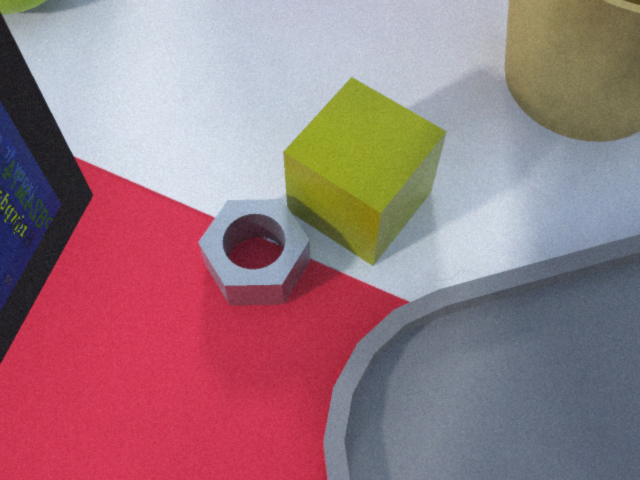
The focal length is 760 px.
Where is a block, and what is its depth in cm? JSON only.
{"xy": [362, 169], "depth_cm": 24.2}
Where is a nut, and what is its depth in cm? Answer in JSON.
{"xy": [247, 226], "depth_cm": 26.6}
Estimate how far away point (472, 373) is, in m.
0.25
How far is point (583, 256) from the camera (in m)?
0.26
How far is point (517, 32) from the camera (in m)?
0.27
